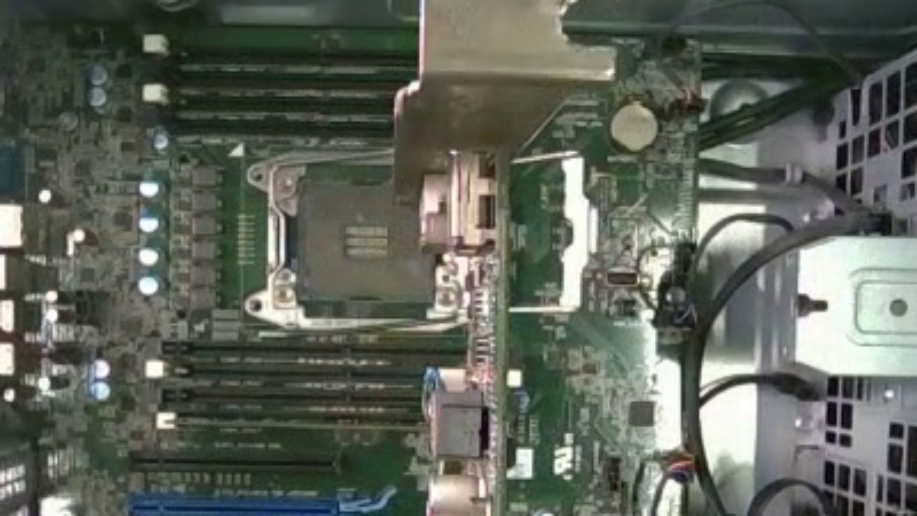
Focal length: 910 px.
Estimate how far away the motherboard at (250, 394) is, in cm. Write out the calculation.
True size ≈ 28.8 cm
Endpoints: (5, 394), (675, 394)
Apparent size = 675 - 5 = 670 px
Depth = focal length · true size / apparent size = 910 · 28.8 / 670 = 39.1 cm
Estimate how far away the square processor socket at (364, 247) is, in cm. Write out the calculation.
True size ≈ 4.9 cm
Endpoints: (363, 298), (366, 183)
Apparent size = √((366 - 363)² + (298 - 183)²) = 115 px
Depth = focal length · true size / apparent size = 910 · 4.9 / 115 = 38.8 cm
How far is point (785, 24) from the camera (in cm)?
36.9
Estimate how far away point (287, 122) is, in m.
0.385
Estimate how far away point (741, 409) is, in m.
0.407
